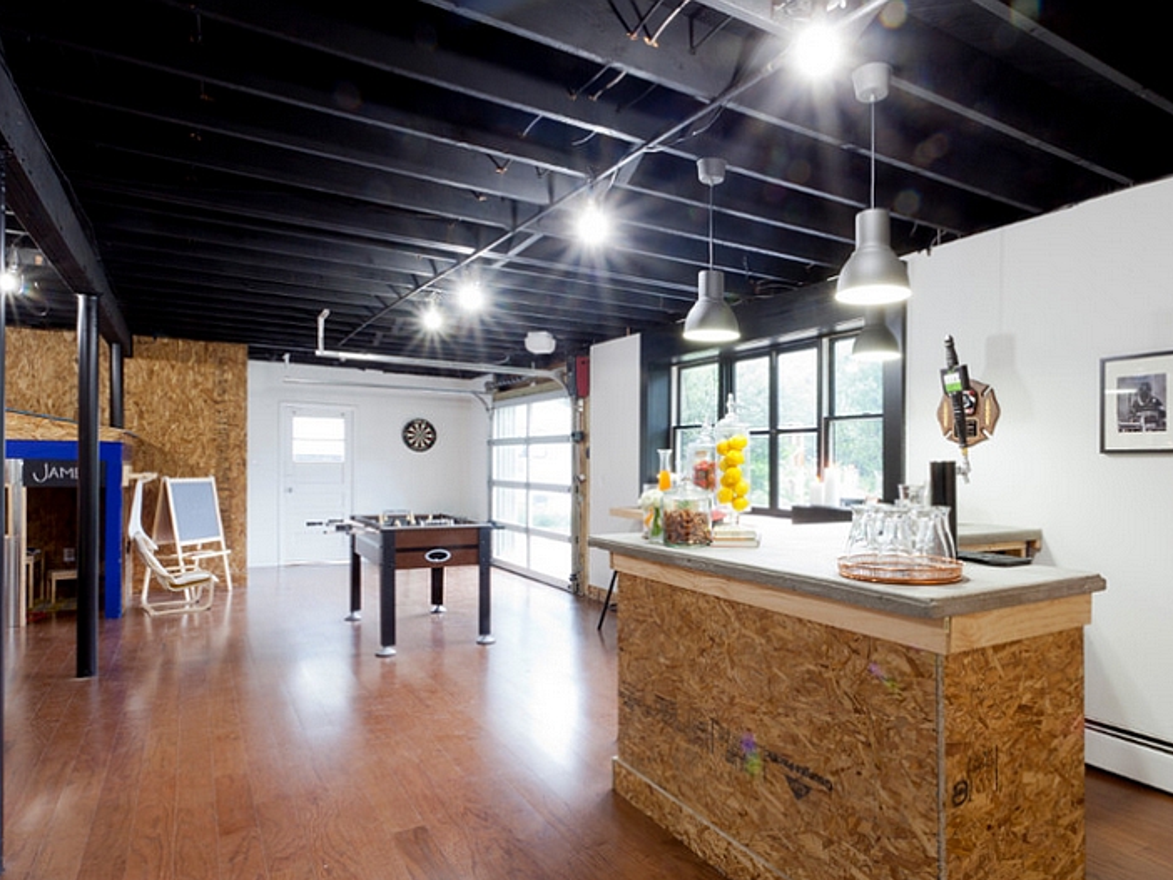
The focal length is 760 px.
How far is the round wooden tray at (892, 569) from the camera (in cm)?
188.8
